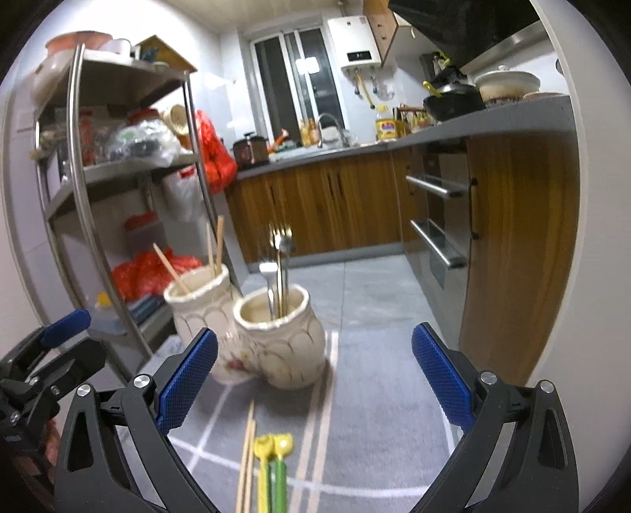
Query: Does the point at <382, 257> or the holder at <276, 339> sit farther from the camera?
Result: The point at <382, 257>.
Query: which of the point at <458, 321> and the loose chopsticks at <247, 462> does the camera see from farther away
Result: The point at <458, 321>.
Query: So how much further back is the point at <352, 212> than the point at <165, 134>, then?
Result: About 104.5 centimetres.
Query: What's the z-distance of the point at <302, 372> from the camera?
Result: About 23.3 centimetres.
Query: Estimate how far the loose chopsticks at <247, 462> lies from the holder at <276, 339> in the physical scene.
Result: About 13.0 centimetres.
